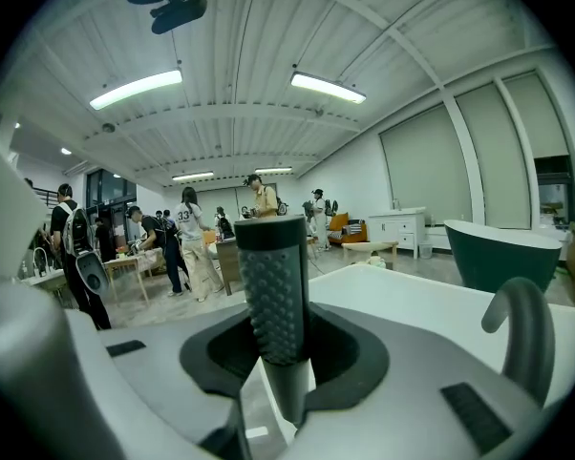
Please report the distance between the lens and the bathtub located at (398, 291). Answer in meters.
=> About 0.587 meters.
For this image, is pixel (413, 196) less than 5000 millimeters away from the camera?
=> Yep.
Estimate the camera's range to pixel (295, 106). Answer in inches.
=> About 84.0 inches.
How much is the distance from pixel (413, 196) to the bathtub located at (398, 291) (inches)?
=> About 106.5 inches.
